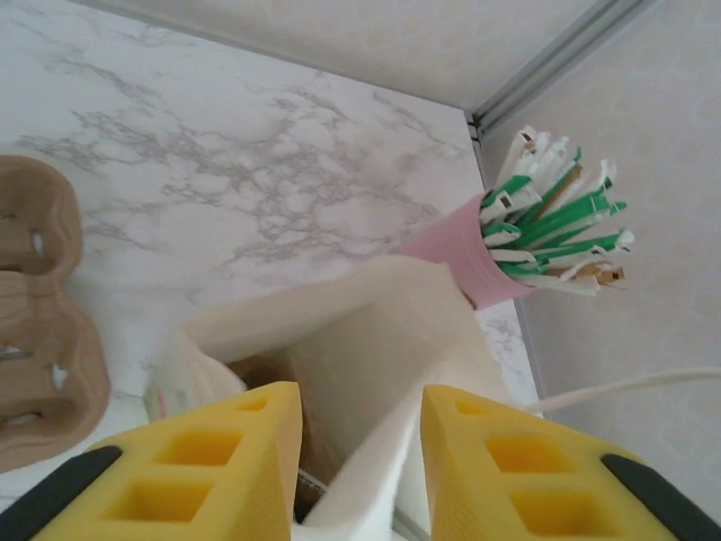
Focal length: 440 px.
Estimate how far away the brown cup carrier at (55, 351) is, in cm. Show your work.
Real size ≈ 20.3 cm
Edge pixels: (55, 169), (55, 455)
Size in pixels = 455 − 169 = 286 px
Depth = focal length × real size / size in pixels = 440 × 20.3 / 286 = 31.2 cm
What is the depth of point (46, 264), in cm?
33.5
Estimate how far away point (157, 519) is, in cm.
5.9
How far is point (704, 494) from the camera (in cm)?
46.8
